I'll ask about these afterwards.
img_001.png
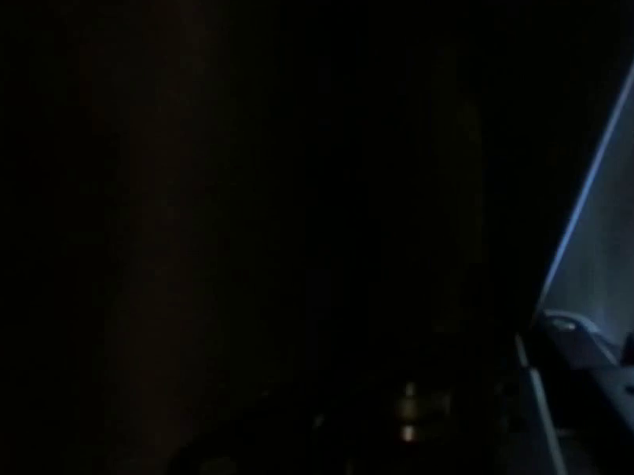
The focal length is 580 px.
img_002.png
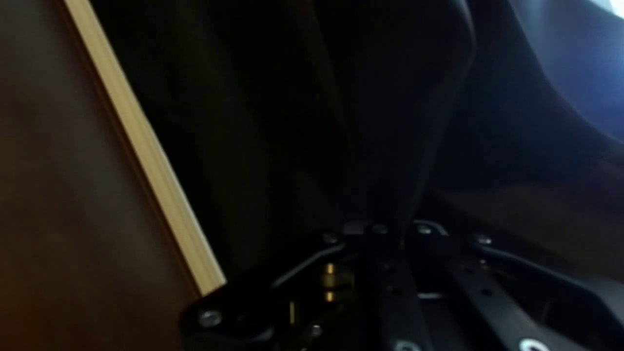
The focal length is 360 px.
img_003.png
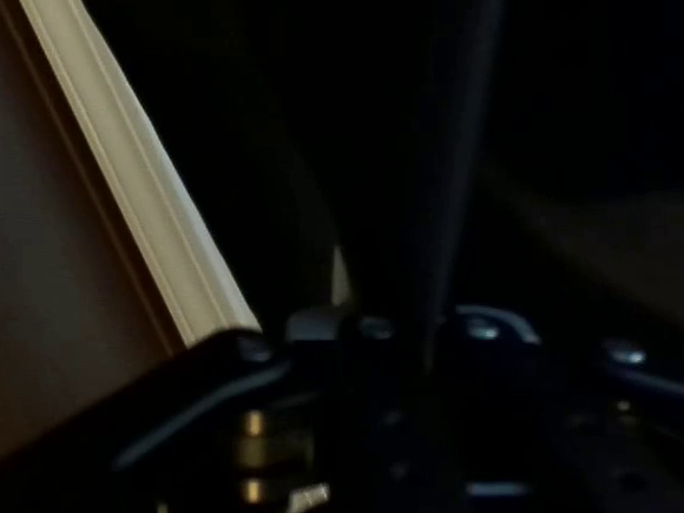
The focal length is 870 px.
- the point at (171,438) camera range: 10.2 centimeters.
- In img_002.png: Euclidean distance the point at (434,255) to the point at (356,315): 3.4 centimeters.
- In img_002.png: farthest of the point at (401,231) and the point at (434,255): The point at (401,231).
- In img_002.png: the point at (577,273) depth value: 10.2 centimeters.
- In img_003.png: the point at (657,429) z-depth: 12.0 centimeters.
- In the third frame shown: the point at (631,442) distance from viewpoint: 10.2 centimeters.
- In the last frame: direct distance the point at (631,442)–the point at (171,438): 5.1 centimeters.
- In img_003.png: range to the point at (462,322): 13.4 centimeters.
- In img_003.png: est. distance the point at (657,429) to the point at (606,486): 3.1 centimeters.
